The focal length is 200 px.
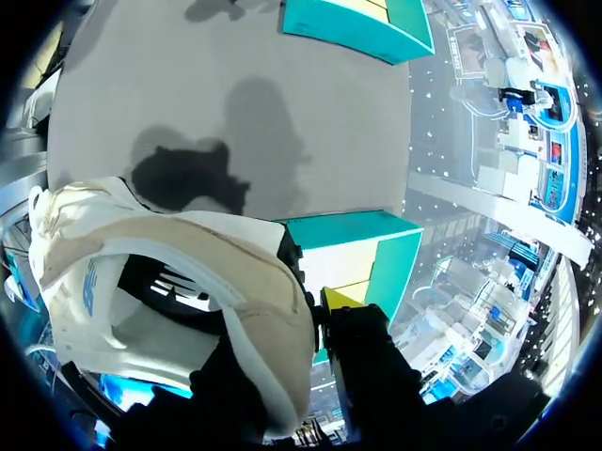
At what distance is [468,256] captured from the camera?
88.4 centimetres

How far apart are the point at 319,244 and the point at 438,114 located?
0.576m

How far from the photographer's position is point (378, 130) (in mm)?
420

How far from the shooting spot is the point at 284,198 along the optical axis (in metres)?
0.398

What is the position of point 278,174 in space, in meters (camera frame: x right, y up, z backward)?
(-0.051, 0.081, -0.378)

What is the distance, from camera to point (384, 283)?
496 millimetres

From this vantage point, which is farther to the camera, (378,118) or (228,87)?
(378,118)

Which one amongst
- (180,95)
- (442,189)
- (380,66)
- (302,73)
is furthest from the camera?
(442,189)

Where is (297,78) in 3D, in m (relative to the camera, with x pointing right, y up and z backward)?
(-0.015, 0.271, -0.324)

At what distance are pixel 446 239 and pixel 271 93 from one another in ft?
2.689

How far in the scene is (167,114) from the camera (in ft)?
0.862

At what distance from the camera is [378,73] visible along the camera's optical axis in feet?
1.217

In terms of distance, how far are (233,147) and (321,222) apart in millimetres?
221

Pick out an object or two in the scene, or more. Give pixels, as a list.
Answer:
- shoe (181,269)

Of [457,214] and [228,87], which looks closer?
[228,87]

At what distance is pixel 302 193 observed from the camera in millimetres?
407

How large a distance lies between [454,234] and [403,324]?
1.682 ft

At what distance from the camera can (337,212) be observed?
1.478 ft
